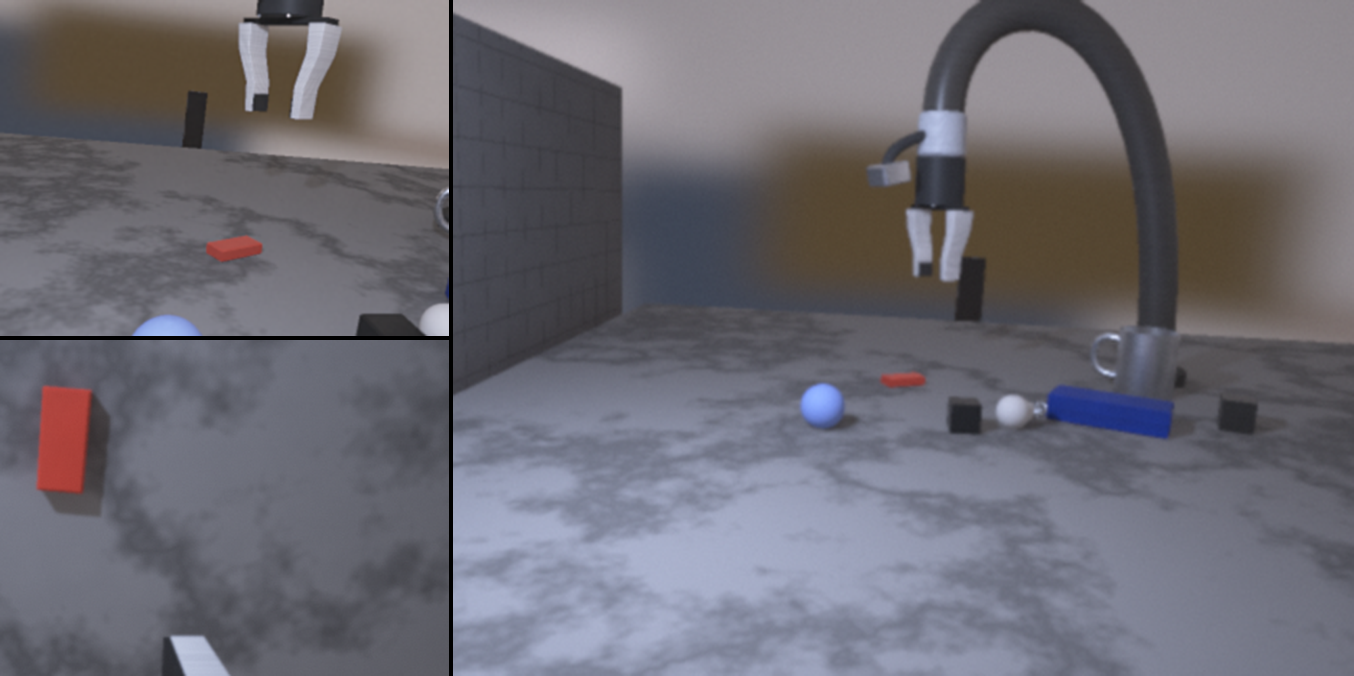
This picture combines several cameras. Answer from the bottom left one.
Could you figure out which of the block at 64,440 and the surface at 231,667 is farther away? surface at 231,667
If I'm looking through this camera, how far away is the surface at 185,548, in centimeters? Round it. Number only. 26
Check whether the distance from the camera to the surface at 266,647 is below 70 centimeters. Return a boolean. true
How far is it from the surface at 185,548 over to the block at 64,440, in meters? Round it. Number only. 0.09
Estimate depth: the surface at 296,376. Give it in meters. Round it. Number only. 0.25
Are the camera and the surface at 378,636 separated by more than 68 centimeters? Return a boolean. false
